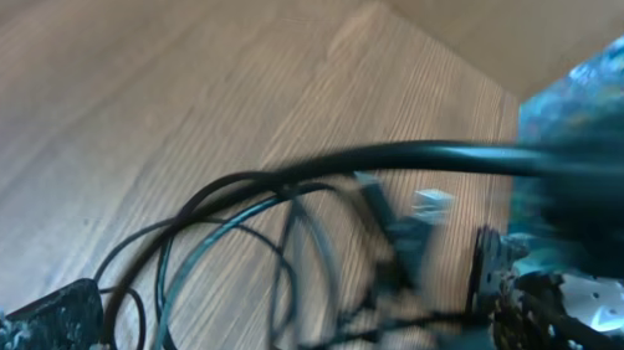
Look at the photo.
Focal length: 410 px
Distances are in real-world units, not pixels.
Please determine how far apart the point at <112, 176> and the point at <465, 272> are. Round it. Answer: About 52 cm.
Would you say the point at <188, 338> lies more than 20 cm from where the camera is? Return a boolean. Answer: True
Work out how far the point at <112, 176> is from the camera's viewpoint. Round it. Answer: About 47 cm.
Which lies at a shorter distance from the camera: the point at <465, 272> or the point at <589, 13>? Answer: The point at <465, 272>.
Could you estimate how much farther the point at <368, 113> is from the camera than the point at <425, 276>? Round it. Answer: About 10 cm.
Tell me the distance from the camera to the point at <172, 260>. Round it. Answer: About 46 cm.
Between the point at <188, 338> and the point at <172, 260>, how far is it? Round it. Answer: About 9 cm.
